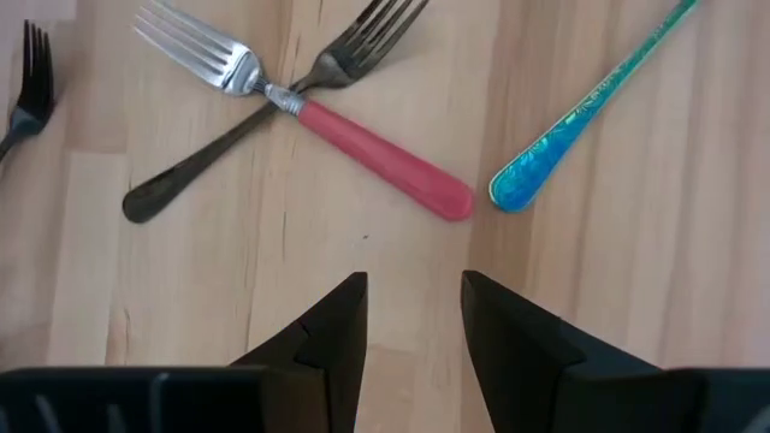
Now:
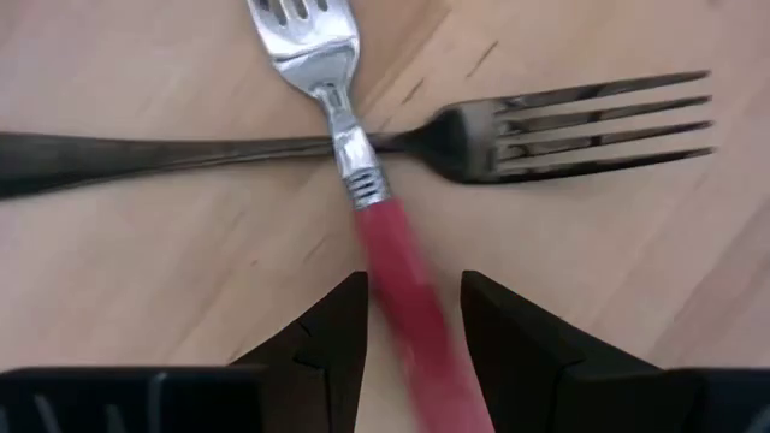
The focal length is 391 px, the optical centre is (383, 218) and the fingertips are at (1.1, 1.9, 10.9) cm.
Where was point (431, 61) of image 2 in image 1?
[297, 26]
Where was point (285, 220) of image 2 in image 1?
[273, 147]
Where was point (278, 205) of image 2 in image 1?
[266, 142]
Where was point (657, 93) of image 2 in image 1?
out of view
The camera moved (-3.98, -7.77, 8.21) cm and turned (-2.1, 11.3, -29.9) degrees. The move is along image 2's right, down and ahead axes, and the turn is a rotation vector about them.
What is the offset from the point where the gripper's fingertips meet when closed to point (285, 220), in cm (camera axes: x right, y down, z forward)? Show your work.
Same point in image 1: (273, 147)
Lens distortion: small
With the camera's turn undone = (273, 147) rotated by (2.1, -11.3, 29.9) degrees = (246, 58)
Shift in y = 58 - 220 = -162 px
Pixels from centre = 58 - 218 = -160 px
Depth = (focal length · move down - pixels from centre · move ahead) / shift = (391 · (-7.77) - (-160) · 8.21) / (-162) = (-3038.07 - (-1313.6)) / (-162) = -1724.47 / (-162) = 10.6 cm
Right of the camera = (x - centre x) · depth / focal length = (285 - 383) · 10.6 / 391 = -2.7 cm
Down from the camera = (y - centre y) · depth / focal length = (220 - 218) · 10.6 / 391 = 0.1 cm
Offset = (right, down, depth) - fingertips = (-2.7, 0.1, 10.6) - (1.1, 1.9, 10.9) = (-3.8, -1.8, -0.3) cm
Would closing now pinch that exact spot? maybe
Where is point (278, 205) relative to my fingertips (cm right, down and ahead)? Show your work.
Same point in image 1: (266, 142)
Lens distortion: small
With the camera's turn undone = (266, 142) rotated by (2.1, -11.3, 29.9) degrees = (241, 49)
Shift in y = 49 - 205 = -156 px
Pixels from centre = 49 - 218 = -169 px
Depth = (focal length · move down - pixels from centre · move ahead) / shift = (391 · (-7.77) - (-169) · 8.21) / (-156) = (-3038.07 - (-1387.49)) / (-156) = -1650.58 / (-156) = 10.6 cm
Right of the camera = (x - centre x) · depth / focal length = (278 - 383) · 10.6 / 391 = -2.8 cm
Down from the camera = (y - centre y) · depth / focal length = (205 - 218) · 10.6 / 391 = -0.4 cm
Offset = (right, down, depth) - fingertips = (-2.8, -0.4, 10.6) - (1.1, 1.9, 10.9) = (-3.9, -2.3, -0.3) cm
Would closing now pinch that exact spot? no
